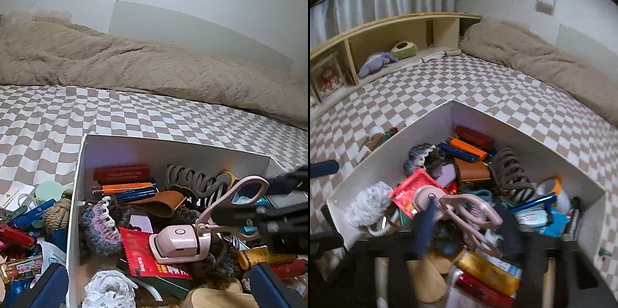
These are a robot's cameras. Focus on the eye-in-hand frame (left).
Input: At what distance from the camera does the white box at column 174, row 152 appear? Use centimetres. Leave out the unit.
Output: 32.6
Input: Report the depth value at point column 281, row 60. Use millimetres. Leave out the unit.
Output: 1273
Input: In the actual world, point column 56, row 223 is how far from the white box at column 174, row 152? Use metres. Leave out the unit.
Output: 0.185
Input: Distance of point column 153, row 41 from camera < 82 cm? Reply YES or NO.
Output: NO
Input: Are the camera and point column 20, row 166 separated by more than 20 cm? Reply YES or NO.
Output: YES
